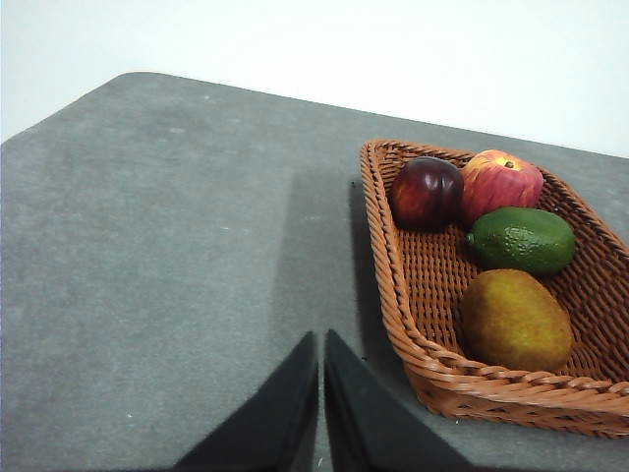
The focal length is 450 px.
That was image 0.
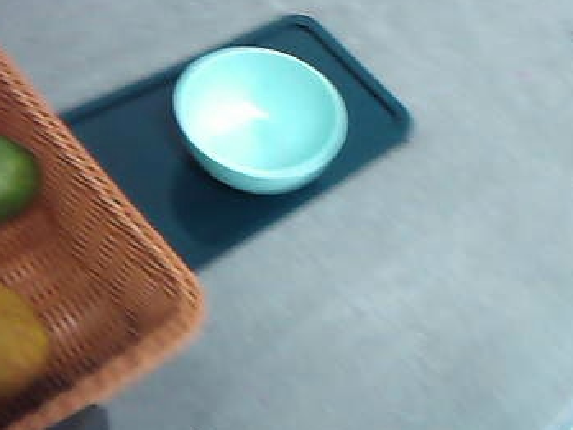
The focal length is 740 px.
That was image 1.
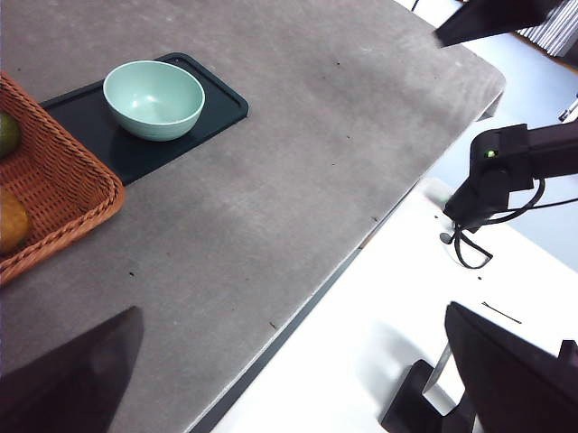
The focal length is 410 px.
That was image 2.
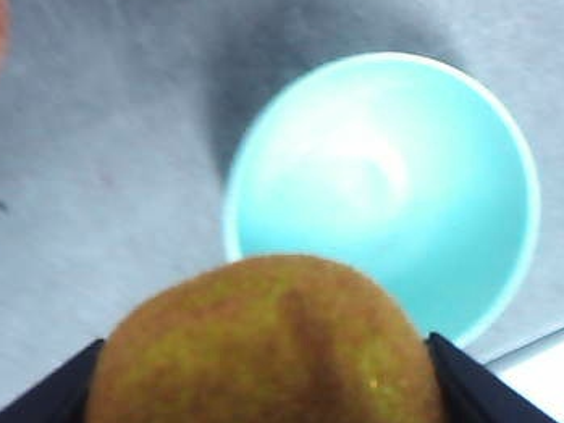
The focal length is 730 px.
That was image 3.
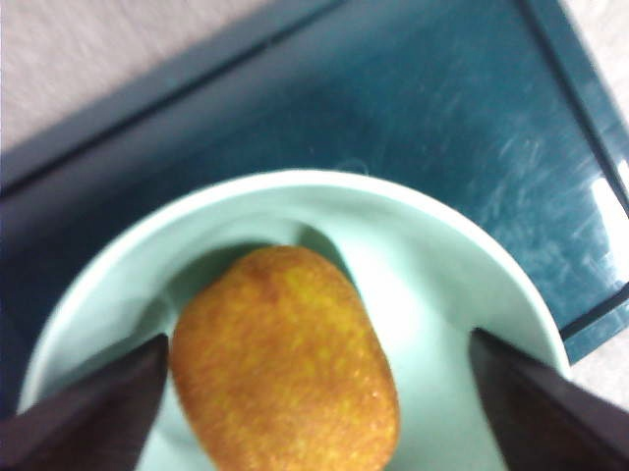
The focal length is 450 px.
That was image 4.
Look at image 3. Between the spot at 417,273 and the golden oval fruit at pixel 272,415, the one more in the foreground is the golden oval fruit at pixel 272,415.
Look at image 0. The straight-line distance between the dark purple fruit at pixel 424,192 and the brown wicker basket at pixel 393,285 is 5.8 inches.
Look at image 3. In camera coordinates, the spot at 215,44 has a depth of 12.4 inches.
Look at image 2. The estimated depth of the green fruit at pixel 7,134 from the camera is 17.1 inches.
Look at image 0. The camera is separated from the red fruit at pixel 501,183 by 15.0 inches.
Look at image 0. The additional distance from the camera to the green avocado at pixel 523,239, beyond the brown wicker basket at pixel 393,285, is 3.6 inches.
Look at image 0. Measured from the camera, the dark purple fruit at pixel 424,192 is 14.7 inches away.
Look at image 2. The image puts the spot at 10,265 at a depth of 13.7 inches.
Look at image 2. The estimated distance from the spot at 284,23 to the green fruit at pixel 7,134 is 22.0 inches.
